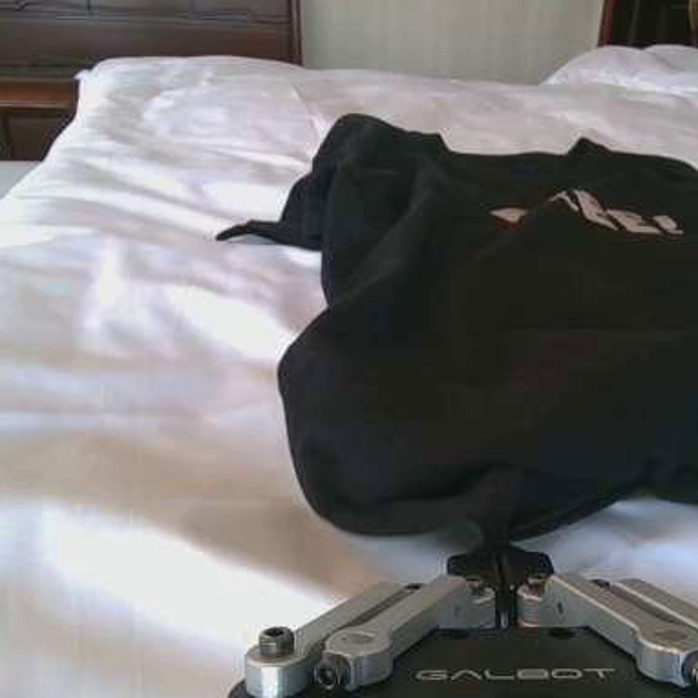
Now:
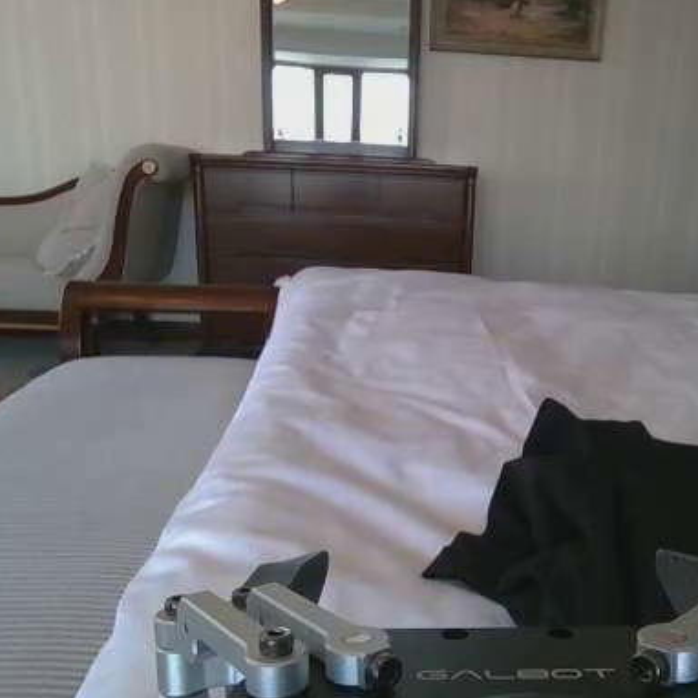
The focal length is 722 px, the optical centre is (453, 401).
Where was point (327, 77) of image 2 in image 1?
out of view
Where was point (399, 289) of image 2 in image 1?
[210, 73]
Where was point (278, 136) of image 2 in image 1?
out of view
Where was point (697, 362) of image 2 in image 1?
[504, 121]
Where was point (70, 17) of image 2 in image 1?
out of view
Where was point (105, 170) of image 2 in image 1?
out of view
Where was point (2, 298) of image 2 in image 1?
out of view
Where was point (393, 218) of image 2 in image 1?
[210, 19]
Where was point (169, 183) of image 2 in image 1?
out of view
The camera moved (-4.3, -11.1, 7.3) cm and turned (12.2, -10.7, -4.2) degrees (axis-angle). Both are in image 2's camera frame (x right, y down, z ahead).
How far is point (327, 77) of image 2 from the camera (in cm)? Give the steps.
Same point in image 1: out of view, so can't triangulate
Estimated depth ≈ 321.4 cm
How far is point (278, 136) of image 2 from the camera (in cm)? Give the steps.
Same point in image 1: out of view, so can't triangulate
Estimated depth ≈ 326.3 cm
